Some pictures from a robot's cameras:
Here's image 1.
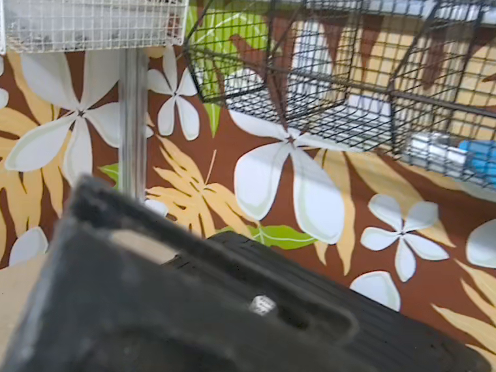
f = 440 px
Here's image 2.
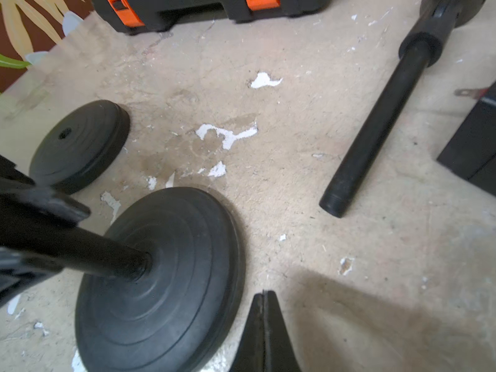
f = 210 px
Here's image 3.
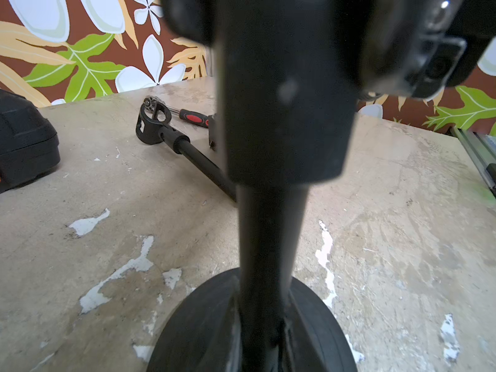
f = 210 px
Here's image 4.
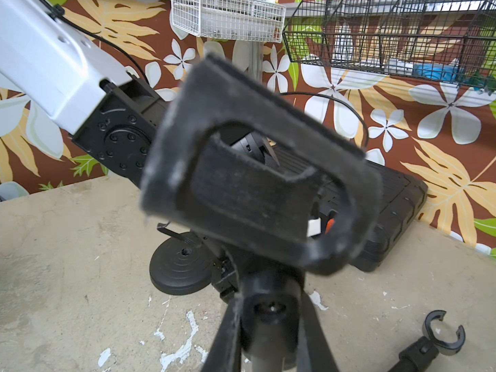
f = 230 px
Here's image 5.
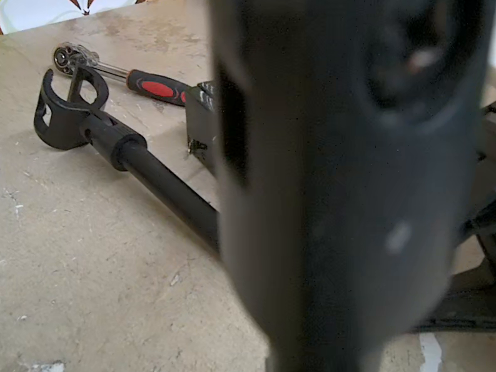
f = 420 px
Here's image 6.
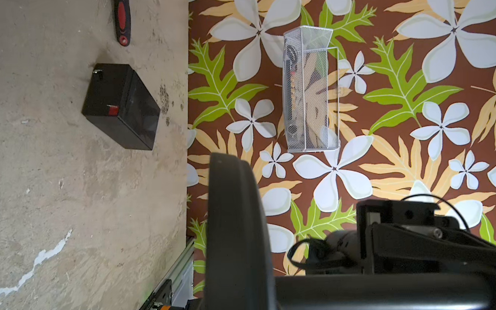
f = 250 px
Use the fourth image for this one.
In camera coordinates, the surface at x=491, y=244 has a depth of 42.9 centimetres.
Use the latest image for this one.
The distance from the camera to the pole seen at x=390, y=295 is 10.9 centimetres.
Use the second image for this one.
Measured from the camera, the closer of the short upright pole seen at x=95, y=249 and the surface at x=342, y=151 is the short upright pole seen at x=95, y=249.
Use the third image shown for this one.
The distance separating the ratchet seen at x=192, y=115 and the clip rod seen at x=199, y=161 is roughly 15.9 centimetres.
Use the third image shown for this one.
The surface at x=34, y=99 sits 42.1 centimetres from the camera.
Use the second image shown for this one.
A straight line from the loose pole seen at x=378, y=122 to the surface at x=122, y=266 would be 15.9 centimetres long.
